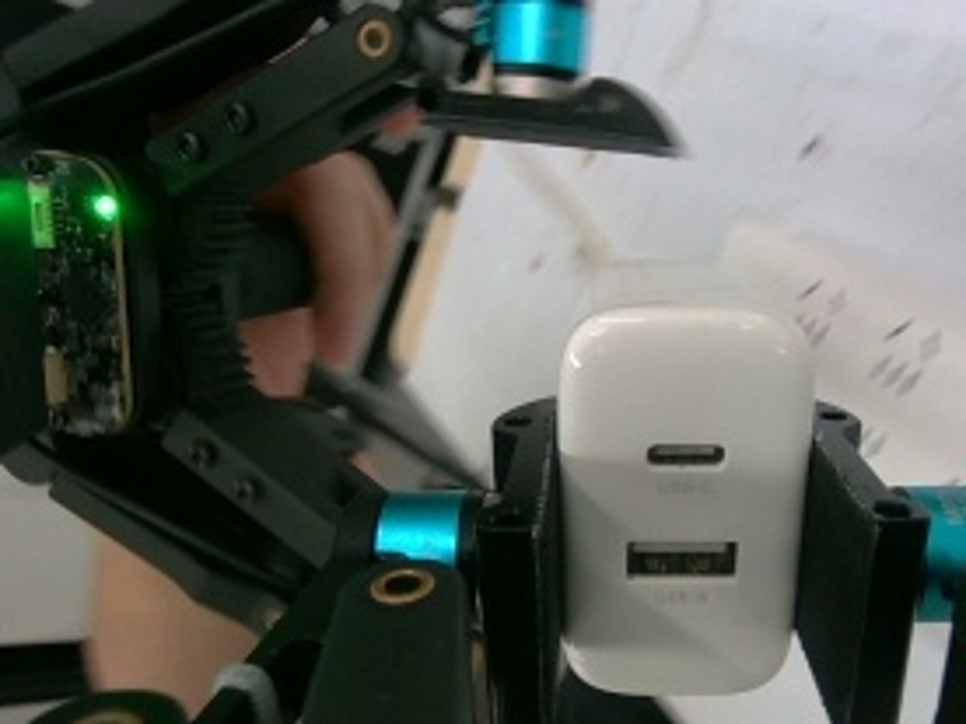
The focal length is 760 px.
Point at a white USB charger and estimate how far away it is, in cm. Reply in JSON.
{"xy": [684, 400], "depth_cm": 9.1}
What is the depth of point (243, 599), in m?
0.143
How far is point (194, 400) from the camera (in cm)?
13.8
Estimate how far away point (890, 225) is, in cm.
30.0
